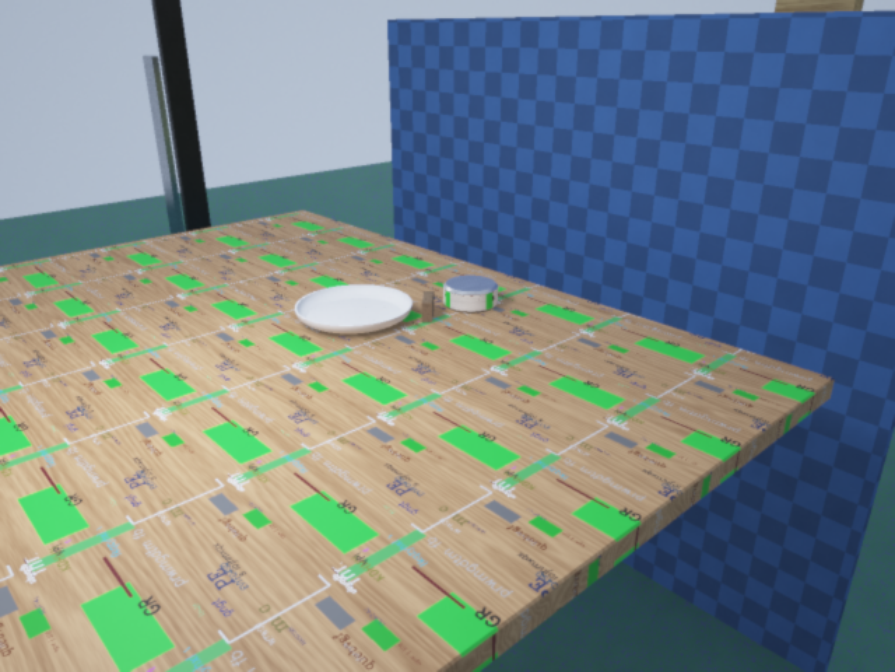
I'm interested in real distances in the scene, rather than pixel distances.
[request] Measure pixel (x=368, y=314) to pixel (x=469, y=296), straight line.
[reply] ~0.152 meters
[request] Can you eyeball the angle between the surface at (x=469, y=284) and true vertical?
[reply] ~89 deg
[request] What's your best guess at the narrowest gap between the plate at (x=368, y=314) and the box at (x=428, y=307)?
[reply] ~0.015 meters
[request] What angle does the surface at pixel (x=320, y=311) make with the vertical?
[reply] ~88 deg
